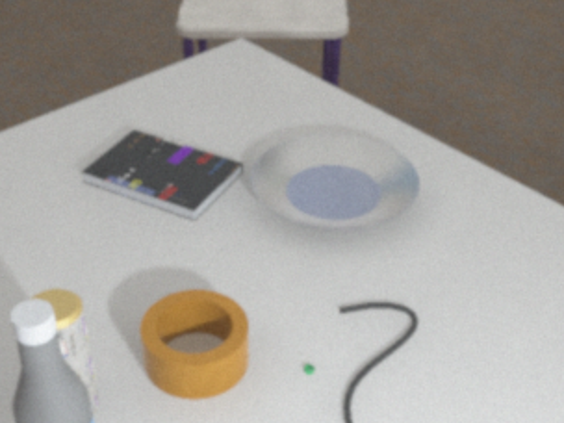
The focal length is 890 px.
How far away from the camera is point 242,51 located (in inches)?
57.19

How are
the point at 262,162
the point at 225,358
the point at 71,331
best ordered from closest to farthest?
the point at 71,331
the point at 225,358
the point at 262,162

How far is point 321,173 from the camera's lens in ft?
3.838

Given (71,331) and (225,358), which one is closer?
(71,331)

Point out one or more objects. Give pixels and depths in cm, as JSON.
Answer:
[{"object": "book", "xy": [164, 173], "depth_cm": 114.4}]

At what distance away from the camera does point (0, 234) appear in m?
1.063

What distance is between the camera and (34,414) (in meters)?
0.651

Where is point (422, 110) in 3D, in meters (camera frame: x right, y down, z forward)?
(0.437, -0.317, 2.870)

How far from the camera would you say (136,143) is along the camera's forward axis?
3.934 feet

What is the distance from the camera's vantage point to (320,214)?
3.607 ft

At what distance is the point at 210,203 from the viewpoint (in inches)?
44.06

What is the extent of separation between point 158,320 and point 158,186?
27.6cm

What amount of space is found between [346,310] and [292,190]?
0.751 ft

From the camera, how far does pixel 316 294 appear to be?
3.246 ft

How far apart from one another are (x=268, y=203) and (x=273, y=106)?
0.878 feet

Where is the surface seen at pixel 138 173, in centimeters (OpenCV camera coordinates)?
(-18.5, -4.9, 114.3)

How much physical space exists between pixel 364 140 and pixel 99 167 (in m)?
0.351
